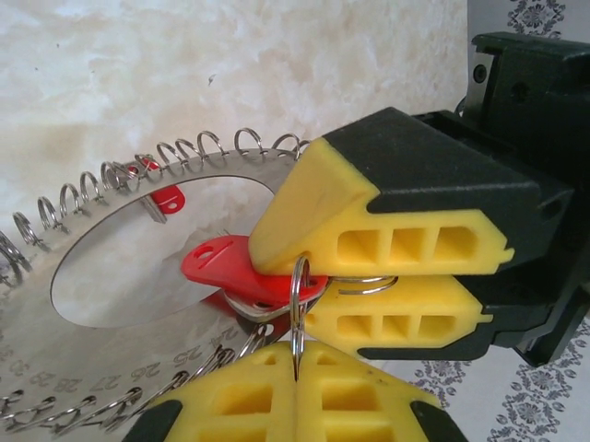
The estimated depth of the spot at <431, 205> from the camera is 3.2 inches.
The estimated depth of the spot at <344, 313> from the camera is 4.0 inches.
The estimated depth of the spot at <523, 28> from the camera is 21.1 inches.
